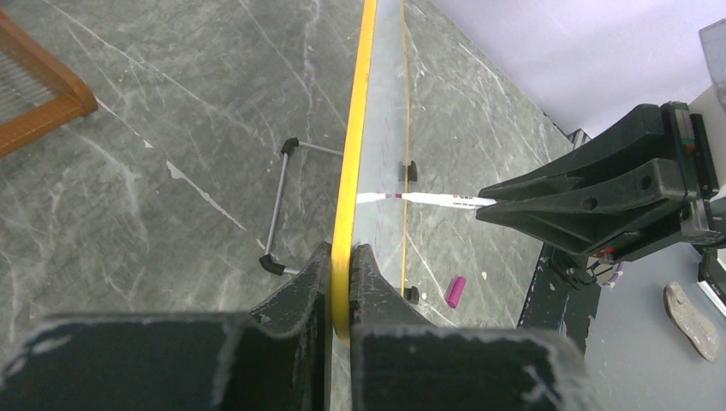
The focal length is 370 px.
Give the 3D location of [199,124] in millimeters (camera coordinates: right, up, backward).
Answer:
(-169, 86, -380)

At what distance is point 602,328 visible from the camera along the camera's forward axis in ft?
1.81

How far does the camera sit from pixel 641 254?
0.772ft

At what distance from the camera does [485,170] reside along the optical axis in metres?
0.58

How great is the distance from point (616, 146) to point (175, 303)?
1.117 ft

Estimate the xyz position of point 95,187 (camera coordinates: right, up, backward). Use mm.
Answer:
(-229, 17, -314)

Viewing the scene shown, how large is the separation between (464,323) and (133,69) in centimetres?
45.7

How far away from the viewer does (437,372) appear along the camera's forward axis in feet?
0.10

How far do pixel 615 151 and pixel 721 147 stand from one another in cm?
4.5

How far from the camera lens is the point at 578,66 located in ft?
2.33

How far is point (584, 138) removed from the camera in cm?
77.3

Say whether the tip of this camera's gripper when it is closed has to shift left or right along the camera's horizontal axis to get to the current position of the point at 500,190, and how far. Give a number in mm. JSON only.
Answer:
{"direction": "right", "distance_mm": 109}

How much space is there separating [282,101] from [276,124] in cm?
3.7

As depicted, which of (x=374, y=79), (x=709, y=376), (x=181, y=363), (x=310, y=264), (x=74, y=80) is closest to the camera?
(x=181, y=363)

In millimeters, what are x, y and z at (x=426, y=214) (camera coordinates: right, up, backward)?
(84, -8, -483)

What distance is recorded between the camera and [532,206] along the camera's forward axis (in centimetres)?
25.0

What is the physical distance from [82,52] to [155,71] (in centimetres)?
6.3

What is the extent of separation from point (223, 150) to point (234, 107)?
0.06m

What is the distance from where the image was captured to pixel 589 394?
31 millimetres

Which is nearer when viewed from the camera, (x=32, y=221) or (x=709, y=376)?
(x=32, y=221)

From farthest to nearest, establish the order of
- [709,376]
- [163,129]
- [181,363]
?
[709,376]
[163,129]
[181,363]

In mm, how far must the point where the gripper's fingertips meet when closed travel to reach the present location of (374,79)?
88

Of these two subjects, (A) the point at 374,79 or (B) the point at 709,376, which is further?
(B) the point at 709,376

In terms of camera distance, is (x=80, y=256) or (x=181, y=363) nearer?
(x=181, y=363)

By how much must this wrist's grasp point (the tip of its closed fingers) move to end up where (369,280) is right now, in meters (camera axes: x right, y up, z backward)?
(0.008, -0.003, 0.047)

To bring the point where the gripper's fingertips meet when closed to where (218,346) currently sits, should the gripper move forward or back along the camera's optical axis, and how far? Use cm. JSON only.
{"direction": "back", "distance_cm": 11.7}

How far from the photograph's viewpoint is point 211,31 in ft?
1.43
